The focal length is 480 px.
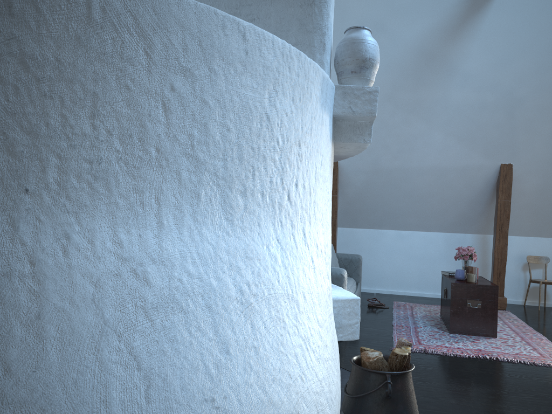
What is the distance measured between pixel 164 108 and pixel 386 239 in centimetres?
626

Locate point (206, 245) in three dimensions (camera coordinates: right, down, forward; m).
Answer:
(-0.18, 0.10, 1.27)

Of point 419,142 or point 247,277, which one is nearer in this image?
point 247,277

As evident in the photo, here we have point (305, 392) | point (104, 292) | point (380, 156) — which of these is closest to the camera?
point (104, 292)

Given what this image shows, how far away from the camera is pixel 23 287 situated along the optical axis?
99cm

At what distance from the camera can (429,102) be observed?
5.78 m

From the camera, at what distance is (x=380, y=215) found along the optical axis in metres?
7.01

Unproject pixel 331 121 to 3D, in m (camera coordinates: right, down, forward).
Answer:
(0.23, -0.36, 2.01)

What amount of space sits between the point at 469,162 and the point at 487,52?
4.74 feet

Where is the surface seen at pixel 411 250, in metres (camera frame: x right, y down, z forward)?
(1.99, 0.65, 7.06)

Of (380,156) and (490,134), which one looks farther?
(380,156)

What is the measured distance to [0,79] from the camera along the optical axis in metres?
1.06

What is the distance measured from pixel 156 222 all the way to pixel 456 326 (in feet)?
13.5

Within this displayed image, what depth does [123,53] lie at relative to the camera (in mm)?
1180

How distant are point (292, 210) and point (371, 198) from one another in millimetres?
5401

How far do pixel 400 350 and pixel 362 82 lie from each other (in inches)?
51.8

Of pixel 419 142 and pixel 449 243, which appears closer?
pixel 419 142

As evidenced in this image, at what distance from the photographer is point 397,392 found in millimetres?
2287

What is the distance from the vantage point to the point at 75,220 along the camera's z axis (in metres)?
1.10

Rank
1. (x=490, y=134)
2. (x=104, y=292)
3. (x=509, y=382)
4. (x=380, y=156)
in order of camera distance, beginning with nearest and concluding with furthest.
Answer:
(x=104, y=292), (x=509, y=382), (x=490, y=134), (x=380, y=156)

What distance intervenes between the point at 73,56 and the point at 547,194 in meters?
6.49

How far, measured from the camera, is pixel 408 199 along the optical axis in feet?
22.1

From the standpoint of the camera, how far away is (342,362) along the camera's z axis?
3466 millimetres
